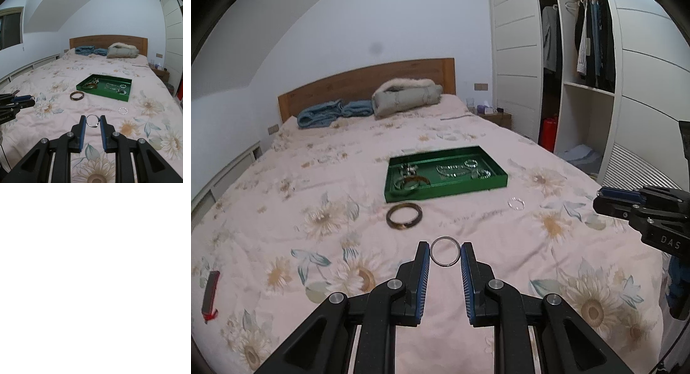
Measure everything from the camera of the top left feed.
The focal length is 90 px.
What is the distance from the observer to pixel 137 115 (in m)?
0.299

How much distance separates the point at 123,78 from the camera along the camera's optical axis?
1.825 feet

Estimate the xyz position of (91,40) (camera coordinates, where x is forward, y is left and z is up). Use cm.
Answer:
(176.2, 1.3, 119.1)

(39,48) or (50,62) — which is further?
(39,48)

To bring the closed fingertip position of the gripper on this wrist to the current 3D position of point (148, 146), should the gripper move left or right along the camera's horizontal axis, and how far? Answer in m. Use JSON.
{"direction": "right", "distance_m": 0.043}

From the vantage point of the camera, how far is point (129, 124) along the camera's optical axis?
0.268m

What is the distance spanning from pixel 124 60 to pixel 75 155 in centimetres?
138.1

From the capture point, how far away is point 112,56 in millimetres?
1333

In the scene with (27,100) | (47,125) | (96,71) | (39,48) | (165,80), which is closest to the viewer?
(27,100)

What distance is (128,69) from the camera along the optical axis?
2.788ft

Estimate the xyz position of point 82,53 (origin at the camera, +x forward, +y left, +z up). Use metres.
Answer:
(1.614, 0.172, 0.768)

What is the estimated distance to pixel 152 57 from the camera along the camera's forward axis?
1.428 m

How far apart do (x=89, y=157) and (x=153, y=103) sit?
366mm

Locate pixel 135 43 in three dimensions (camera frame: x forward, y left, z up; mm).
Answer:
(1416, -906, 1009)

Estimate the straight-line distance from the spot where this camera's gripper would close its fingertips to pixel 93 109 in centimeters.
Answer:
23.2

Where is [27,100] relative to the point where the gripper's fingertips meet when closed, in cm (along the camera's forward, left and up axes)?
(3.4, 15.2, 2.3)

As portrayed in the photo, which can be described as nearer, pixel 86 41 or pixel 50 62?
pixel 50 62

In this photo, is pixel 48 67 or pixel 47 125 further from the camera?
pixel 48 67

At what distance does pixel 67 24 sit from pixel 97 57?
1.454 meters

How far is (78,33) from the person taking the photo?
70.60 inches

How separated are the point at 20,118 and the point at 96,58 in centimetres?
143.3

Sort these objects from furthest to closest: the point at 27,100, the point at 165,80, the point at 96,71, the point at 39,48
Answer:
the point at 39,48 > the point at 165,80 > the point at 96,71 > the point at 27,100

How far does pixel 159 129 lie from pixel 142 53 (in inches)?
68.94

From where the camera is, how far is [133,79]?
606 millimetres

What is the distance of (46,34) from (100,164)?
8.318 feet

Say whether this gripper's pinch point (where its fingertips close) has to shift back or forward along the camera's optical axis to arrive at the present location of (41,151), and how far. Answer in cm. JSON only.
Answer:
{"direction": "back", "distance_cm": 8.1}

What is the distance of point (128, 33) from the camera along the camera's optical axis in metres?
1.396
